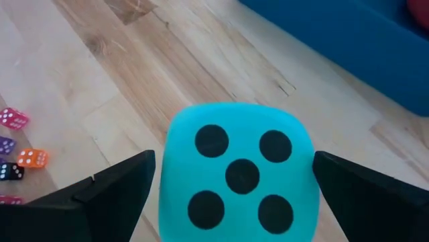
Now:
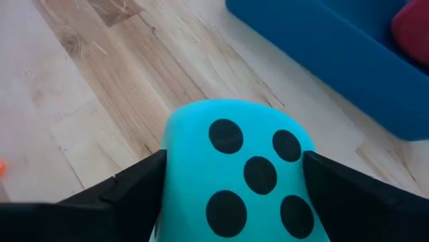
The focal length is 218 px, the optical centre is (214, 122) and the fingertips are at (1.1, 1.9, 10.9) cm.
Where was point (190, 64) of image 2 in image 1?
[202, 54]
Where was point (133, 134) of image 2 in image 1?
[153, 121]
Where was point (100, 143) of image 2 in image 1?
[125, 131]
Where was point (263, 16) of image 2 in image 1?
[272, 4]
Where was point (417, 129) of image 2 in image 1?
out of view
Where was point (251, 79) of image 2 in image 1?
[262, 65]
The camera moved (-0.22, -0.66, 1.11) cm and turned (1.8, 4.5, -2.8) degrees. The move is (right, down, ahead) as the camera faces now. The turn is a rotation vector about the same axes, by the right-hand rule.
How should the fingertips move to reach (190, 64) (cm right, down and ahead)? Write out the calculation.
Match in image 1: (202, 54)
Lens distortion: small
Corrected for the turn = (202, 54) rotated by (-1.8, -4.5, 2.8) degrees = (188, 60)
Shift in y = 60 - 64 = -4 px, too small to triangulate
Depth by eye ≈ 20.5 cm
Right of the camera = (x - centre x) * depth / focal length = (190 - 214) * 20.5 / 218 = -2.3 cm
Down from the camera = (y - centre y) * depth / focal length = (64 - 122) * 20.5 / 218 = -5.5 cm
Offset = (right, down, depth) - fingertips = (-2.3, -5.5, 20.5) - (1.1, 1.9, 10.9) = (-3.4, -7.4, 9.6) cm
Between the fingers? no
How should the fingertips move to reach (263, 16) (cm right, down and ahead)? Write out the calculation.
Match in image 1: (272, 4)
Lens distortion: small
Corrected for the turn = (272, 4) rotated by (-1.8, -4.5, 2.8) degrees = (259, 17)
Shift in x = 259 - 263 = -4 px, too small to triangulate
Depth by eye ≈ 20.1 cm
Right of the camera = (x - centre x) * depth / focal length = (263 - 214) * 20.1 / 218 = 4.5 cm
Down from the camera = (y - centre y) * depth / focal length = (16 - 122) * 20.1 / 218 = -9.8 cm
Offset = (right, down, depth) - fingertips = (4.5, -9.8, 20.1) - (1.1, 1.9, 10.9) = (3.4, -11.7, 9.2) cm
Between the fingers? no
